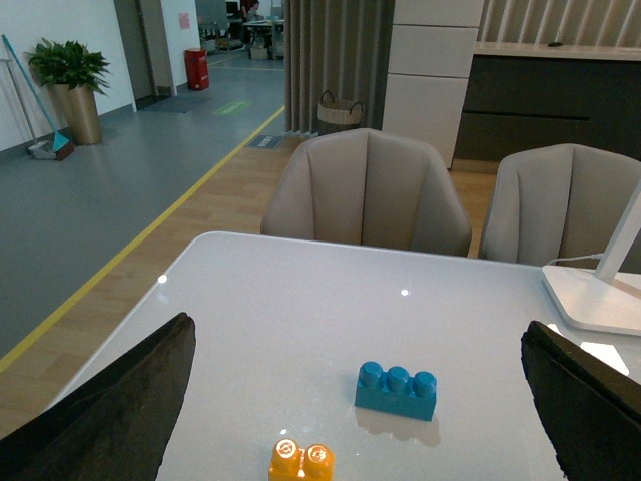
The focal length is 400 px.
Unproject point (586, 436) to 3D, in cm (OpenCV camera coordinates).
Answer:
(5.2, 3.7, 7.7)

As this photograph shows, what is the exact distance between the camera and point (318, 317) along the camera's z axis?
661 millimetres

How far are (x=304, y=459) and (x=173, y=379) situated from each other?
347mm

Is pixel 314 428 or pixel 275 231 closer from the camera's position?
pixel 314 428

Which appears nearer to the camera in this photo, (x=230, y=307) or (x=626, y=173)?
(x=230, y=307)

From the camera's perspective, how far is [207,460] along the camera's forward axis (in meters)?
0.437

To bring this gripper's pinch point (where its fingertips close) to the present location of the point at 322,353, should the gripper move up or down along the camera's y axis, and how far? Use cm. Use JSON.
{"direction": "down", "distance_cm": 13.5}

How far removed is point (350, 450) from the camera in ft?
1.481

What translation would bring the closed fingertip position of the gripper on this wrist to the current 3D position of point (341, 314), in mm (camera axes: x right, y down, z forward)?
(27, 92, 569)

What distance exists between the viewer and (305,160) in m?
0.871

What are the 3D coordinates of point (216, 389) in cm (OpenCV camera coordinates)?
(-13.5, 18.8, 52.3)

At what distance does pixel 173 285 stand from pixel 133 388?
0.698 meters

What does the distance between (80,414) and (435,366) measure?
1.826 feet

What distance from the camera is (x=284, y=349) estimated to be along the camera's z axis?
0.593 m

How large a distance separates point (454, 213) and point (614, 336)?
0.355 metres

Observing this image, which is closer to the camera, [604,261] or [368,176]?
[604,261]

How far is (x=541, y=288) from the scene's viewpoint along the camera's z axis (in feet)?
2.473

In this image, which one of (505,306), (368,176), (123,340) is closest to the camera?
(123,340)

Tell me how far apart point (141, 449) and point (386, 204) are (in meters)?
0.841

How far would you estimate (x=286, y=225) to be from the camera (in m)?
0.906

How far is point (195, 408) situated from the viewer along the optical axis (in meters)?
0.497

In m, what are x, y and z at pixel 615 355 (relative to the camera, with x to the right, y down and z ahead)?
(0.447, 0.165, 0.599)

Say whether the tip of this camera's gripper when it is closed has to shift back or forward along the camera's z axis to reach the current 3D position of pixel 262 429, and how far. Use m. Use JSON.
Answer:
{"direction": "forward", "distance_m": 0.370}

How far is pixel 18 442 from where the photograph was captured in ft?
0.196

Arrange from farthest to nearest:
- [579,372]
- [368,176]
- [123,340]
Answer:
1. [368,176]
2. [123,340]
3. [579,372]

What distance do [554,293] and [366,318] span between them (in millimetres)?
348

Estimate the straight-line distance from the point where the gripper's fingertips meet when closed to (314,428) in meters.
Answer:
0.421
